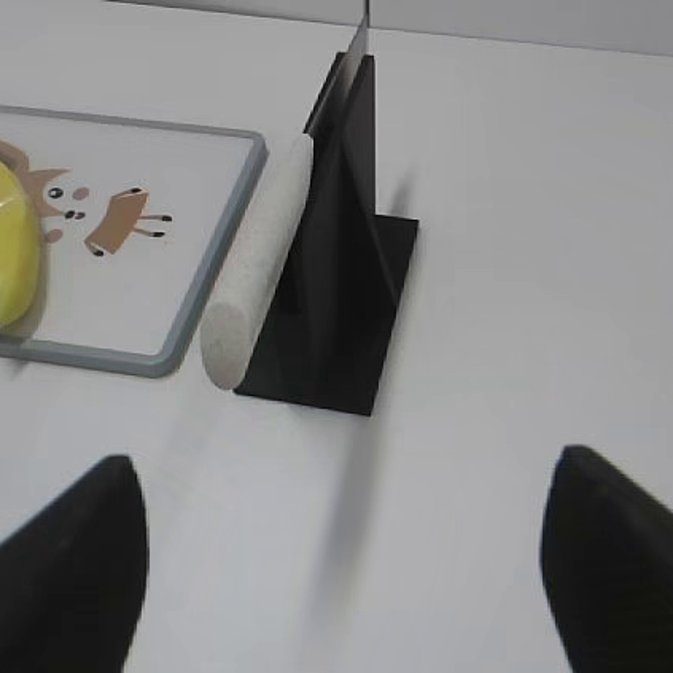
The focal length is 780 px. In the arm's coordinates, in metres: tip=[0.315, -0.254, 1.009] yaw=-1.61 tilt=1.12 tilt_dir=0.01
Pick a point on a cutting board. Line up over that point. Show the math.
Cutting board: pixel (186, 334)
Spot straight below the gripper: below the picture
Error right in the picture ≈ -0.109 m
Error up in the picture ≈ 0.240 m
Picture right, in the arm's axes = (cos(yaw), sin(yaw)) = (cos(-1.61), sin(-1.61)) = (-0.039, -0.999)
Picture up, in the arm's axes = (-sin(yaw), cos(yaw)) = (0.999, -0.039)
Move = error right × picture right + error up × picture up = -0.109 × (-0.039, -0.999) + 0.240 × (0.999, -0.039) = (0.244, 0.100) m
Goal = tip + move = (0.315, -0.254) + (0.244, 0.100) = (0.559, -0.154) m
Length of the move = √(0.244² + 0.100²) = 0.264 m
Lined up already (within 0.02 m)? 0.264 ≥ 0.02, so no
